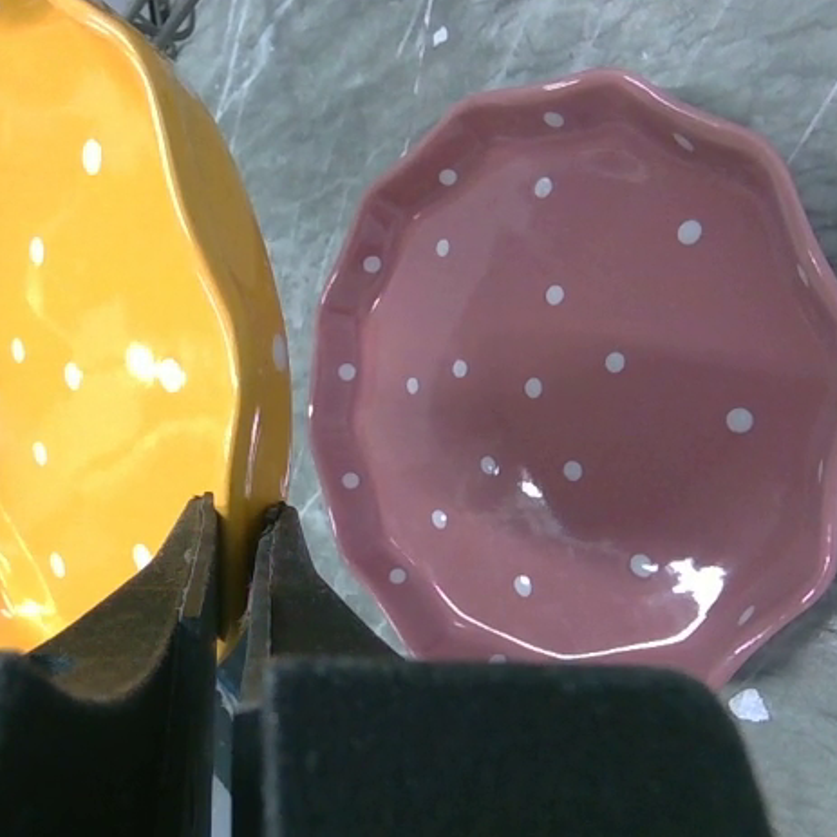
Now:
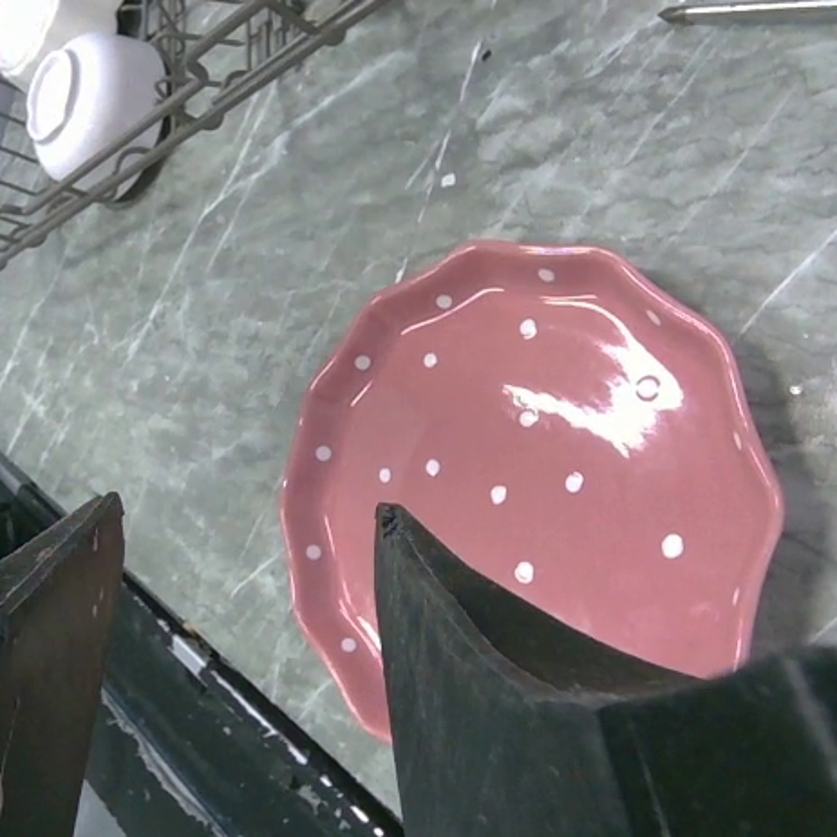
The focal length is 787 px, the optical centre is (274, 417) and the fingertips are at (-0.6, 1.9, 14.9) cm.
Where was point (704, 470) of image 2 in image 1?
[766, 325]
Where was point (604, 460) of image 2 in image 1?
[647, 330]
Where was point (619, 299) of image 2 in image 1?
[642, 128]
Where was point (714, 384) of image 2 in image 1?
[770, 214]
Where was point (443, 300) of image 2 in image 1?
[447, 176]
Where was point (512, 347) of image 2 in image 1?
[529, 213]
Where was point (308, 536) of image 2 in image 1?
[339, 462]
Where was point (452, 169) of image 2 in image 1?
[443, 21]
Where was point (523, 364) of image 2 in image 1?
[543, 231]
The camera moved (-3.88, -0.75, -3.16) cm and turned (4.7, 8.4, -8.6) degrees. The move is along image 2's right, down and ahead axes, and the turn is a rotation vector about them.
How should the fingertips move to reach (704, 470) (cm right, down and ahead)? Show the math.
In image 1: (766, 325)
Lens distortion: small
Without the rotation = (766, 325) rotated by (-4.7, -8.4, 8.6) degrees = (620, 455)
Shift in x = 620 - 704 = -84 px
Pixels from centre = 620 - 274 = 346 px
Depth = (focal length * move right - pixels from centre * move ahead) / shift = (787 * (-3.88) - 346 * (-3.16)) / (-84) = (-3053.56 - (-1093.36)) / (-84) = -1960.2 / (-84) = 23.3 cm
Right of the camera = (x - centre x) * depth / focal length = (704 - 274) * 23.3 / 787 = 12.7 cm
Down from the camera = (y - centre y) * depth / focal length = (470 - 417) * 23.3 / 787 = 1.6 cm
From the fingertips = (right, down, depth) - fingertips = (12.7, 1.6, 23.3) - (-0.6, 1.9, 14.9) = (13.3, -0.3, 8.4) cm
Would closing now pinch that exact spot? no
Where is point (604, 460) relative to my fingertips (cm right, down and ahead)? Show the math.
In image 1: (647, 330)
Lens distortion: small
Without the rotation = (647, 330) rotated by (-4.7, -8.4, 8.6) degrees = (517, 443)
Shift in x = 517 - 604 = -87 px
Pixels from centre = 517 - 274 = 243 px
Depth = (focal length * move right - pixels from centre * move ahead) / shift = (787 * (-3.88) - 243 * (-3.16)) / (-87) = (-3053.56 - (-767.88)) / (-87) = -2285.68 / (-87) = 26.3 cm
Right of the camera = (x - centre x) * depth / focal length = (604 - 274) * 26.3 / 787 = 11.0 cm
Down from the camera = (y - centre y) * depth / focal length = (460 - 417) * 26.3 / 787 = 1.4 cm
From the fingertips = (right, down, depth) - fingertips = (11.0, 1.4, 26.3) - (-0.6, 1.9, 14.9) = (11.6, -0.5, 11.4) cm
Would closing now pinch that exact spot? no
